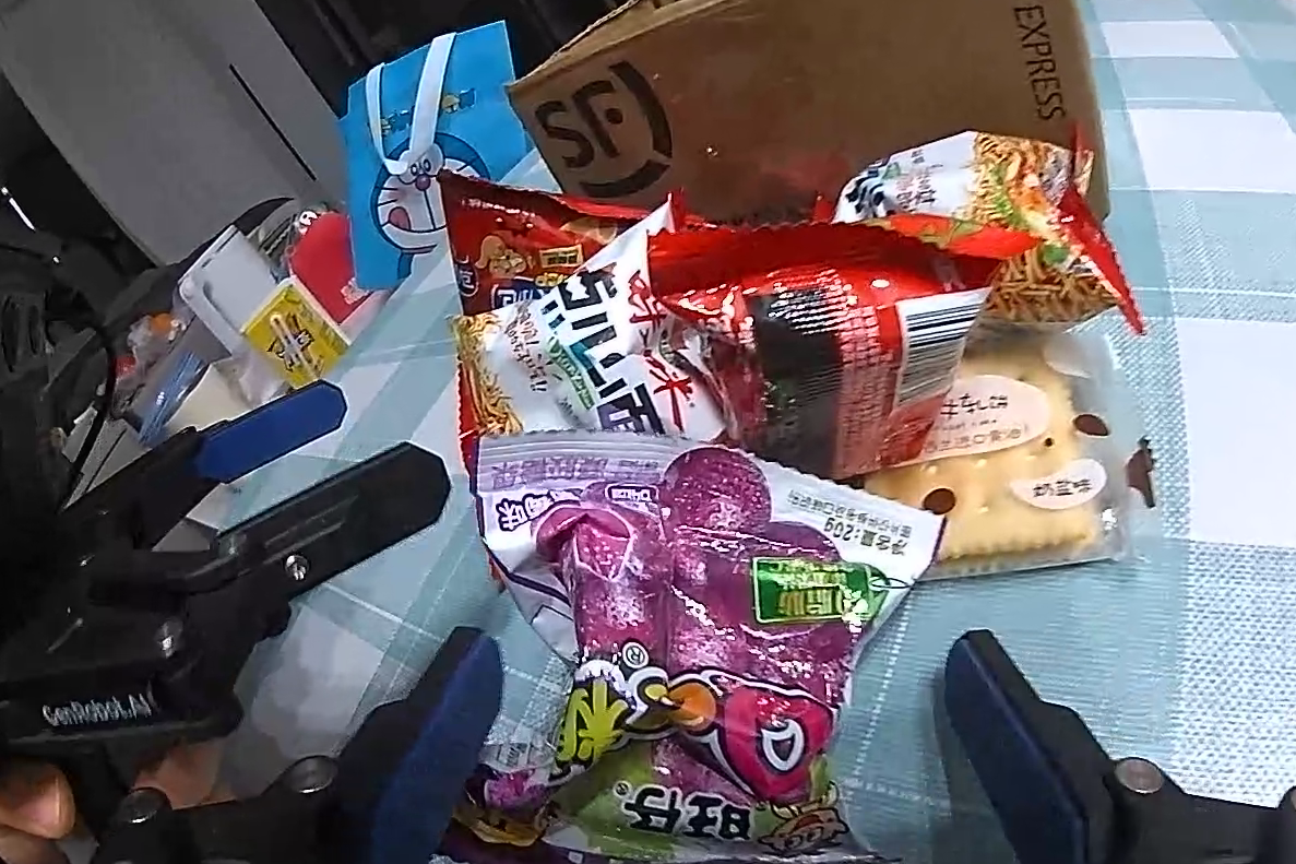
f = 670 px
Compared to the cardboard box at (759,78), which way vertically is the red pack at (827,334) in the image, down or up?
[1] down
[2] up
1
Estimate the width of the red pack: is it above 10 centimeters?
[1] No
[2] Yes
1
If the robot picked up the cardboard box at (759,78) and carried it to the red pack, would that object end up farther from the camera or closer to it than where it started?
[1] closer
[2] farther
1
